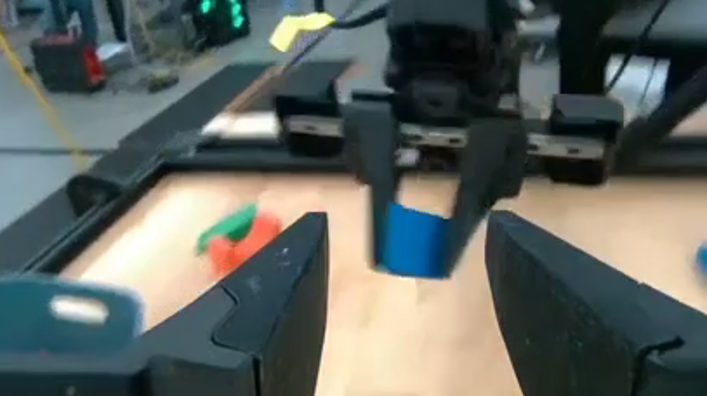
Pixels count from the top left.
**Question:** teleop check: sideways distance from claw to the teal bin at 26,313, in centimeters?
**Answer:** Left 22.8 centimeters.

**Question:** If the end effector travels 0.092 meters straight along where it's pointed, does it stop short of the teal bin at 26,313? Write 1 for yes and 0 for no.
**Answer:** 1

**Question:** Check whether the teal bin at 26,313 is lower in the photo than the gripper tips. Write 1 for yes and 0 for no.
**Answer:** 1.

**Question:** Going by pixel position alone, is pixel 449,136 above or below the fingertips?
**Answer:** Above.

